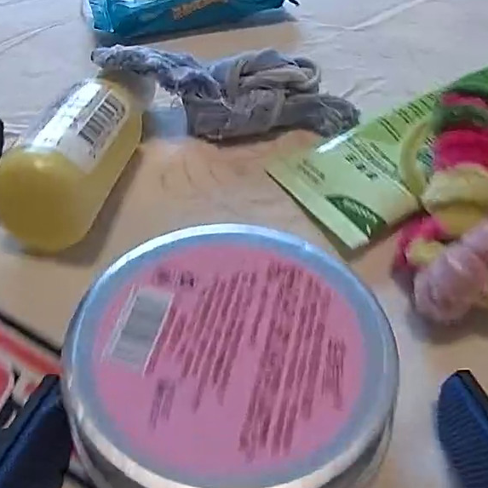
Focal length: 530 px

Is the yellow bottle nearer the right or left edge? left
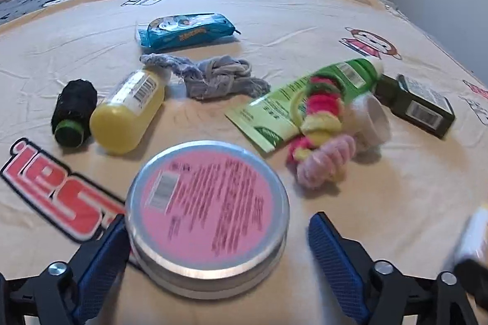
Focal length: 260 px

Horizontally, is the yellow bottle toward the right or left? left
